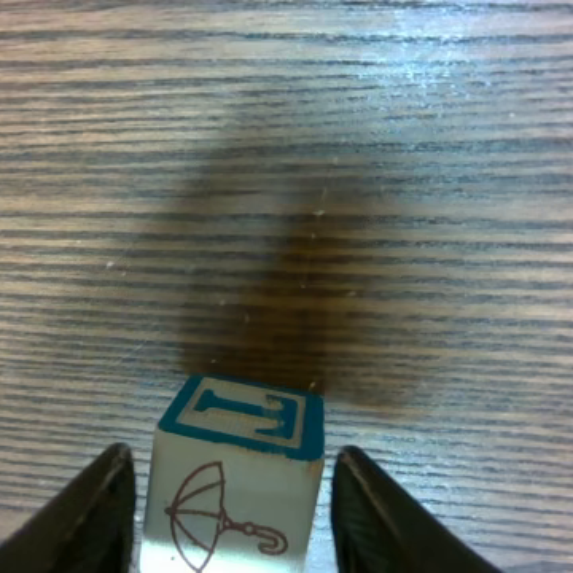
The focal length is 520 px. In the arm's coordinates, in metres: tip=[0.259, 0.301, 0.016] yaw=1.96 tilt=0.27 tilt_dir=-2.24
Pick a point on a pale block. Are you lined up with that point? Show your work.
Pale block: pixel (237, 460)
Spot straight below the gripper: (230, 473)
Offset right in the image ~ 0.002 m
Offset up in the image ~ 0.009 m
Image right, in the arm's axes = (cos(yaw), sin(yaw)) = (cos(1.96), sin(1.96)) = (-0.379, 0.925)
Image up, in the arm's axes = (-sin(yaw), cos(yaw)) = (-0.925, -0.379)
Move = offset right * image right + offset up * image up = 0.002 * (-0.379, 0.925) + 0.009 * (-0.925, -0.379) = (-0.009, -0.002) m
Goal = tip + move = (0.259, 0.301) + (-0.009, -0.002) = (0.250, 0.299) m
Length of the move = sqrt((-0.009)**2 + (-0.002)**2) = 0.009 m
Lined up (within 0.02 m)? 0.009 < 0.02, so yes
